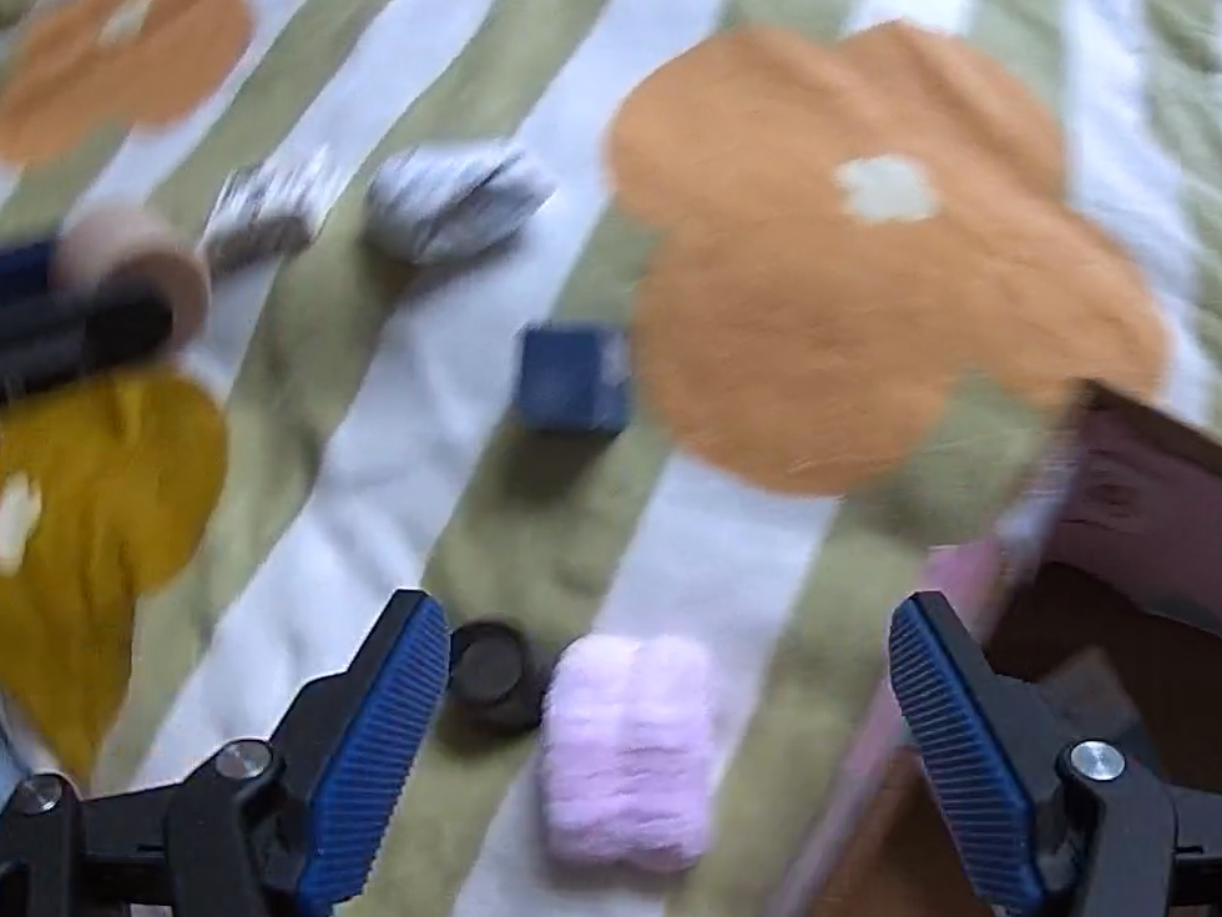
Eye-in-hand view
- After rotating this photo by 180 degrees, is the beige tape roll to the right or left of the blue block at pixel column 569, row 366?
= right
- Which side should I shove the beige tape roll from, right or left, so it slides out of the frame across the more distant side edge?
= left
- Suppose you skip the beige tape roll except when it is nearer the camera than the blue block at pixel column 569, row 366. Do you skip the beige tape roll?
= no
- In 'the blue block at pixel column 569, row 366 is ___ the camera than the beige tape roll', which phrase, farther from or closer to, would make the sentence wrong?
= closer to
